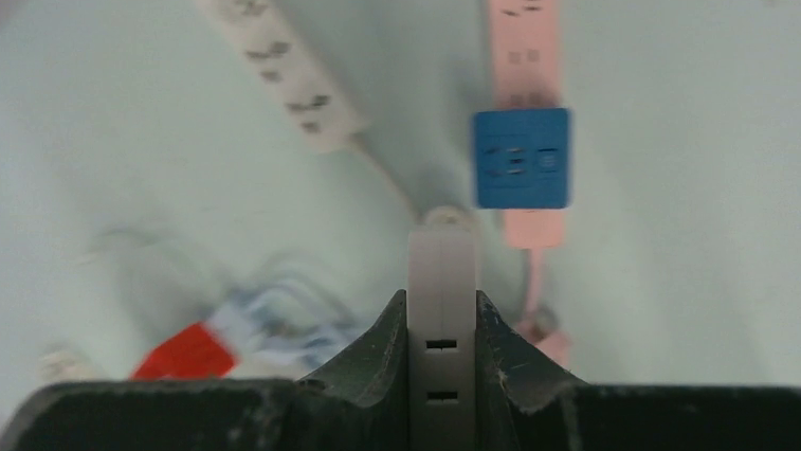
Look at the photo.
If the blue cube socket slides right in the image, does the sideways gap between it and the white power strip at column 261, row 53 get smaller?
no
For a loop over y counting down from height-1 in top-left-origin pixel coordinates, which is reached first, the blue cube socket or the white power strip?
the blue cube socket
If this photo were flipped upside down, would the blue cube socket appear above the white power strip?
yes
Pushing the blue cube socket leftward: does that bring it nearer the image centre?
yes
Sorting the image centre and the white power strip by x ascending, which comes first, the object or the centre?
the object
